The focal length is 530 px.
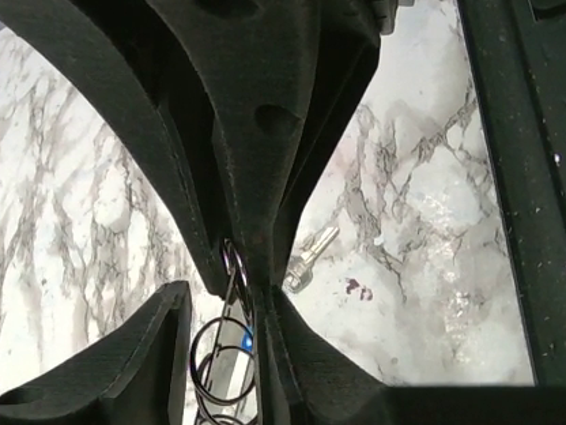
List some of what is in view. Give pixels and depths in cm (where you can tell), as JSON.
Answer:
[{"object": "keyring", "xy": [236, 373]}, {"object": "silver key", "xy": [310, 256], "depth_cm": 36.5}]

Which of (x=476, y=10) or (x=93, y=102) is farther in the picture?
(x=476, y=10)

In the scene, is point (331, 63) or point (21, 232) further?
point (21, 232)

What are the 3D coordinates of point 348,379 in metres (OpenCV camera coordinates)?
(0.010, 0.026, 0.082)

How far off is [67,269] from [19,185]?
0.17 m

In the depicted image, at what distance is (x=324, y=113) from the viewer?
12.9cm

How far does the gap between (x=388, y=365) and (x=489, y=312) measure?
0.208 feet

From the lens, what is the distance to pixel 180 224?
133 millimetres

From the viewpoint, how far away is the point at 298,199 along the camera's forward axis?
5.71 inches

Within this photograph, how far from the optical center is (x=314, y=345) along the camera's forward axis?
0.10 metres

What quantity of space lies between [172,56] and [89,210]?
0.45m

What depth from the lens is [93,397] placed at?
7.1 cm

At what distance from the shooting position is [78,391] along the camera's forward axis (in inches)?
2.88

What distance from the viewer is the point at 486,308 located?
297mm

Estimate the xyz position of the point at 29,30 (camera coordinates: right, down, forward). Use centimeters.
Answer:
(-4.1, -2.9, 8.3)

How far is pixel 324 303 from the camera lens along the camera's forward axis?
0.35m

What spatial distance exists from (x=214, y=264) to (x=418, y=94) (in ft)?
0.89

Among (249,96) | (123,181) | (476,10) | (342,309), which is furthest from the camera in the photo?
(123,181)
